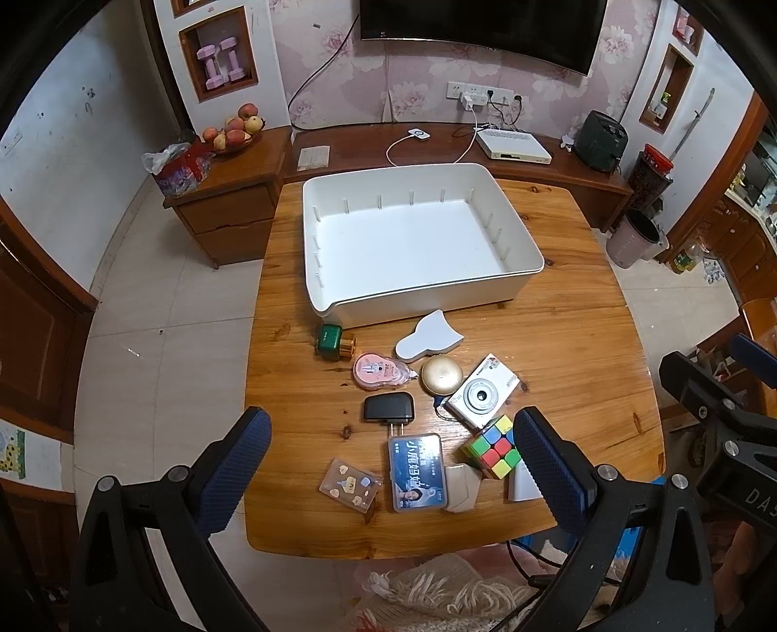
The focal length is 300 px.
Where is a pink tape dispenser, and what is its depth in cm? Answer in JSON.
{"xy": [377, 372], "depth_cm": 40.3}
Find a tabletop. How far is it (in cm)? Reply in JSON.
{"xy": [573, 341], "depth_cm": 44.8}
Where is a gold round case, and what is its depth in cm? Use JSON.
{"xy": [441, 376], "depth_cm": 40.3}
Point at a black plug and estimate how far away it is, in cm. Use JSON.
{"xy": [389, 407], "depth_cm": 37.9}
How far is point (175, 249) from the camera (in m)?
1.34
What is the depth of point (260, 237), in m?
1.12
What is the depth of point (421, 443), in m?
0.35
